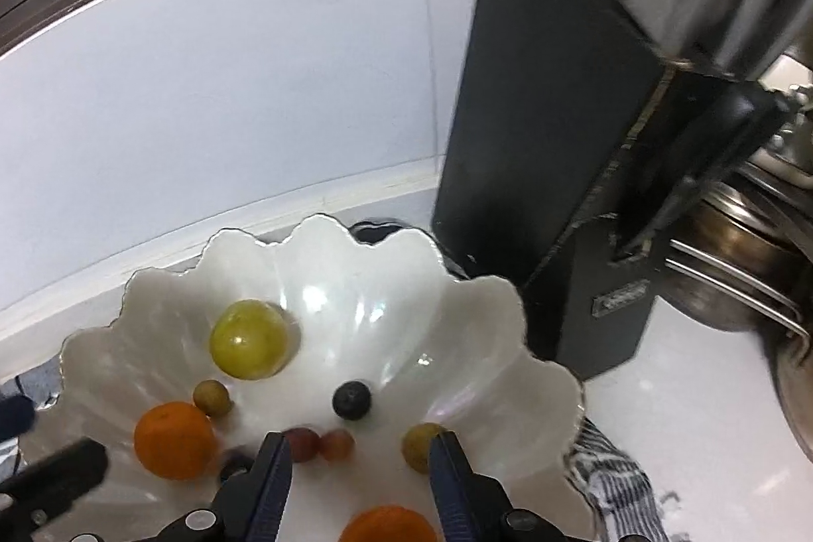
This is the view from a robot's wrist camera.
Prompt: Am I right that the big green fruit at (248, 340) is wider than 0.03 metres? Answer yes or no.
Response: Yes

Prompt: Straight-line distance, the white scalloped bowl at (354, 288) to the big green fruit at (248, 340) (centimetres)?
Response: About 7.0 centimetres

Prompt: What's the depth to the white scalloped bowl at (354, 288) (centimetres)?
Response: About 24.5 centimetres

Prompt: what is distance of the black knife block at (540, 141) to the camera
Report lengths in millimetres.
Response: About 143 millimetres

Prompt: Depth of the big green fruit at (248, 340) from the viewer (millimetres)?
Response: About 223 millimetres

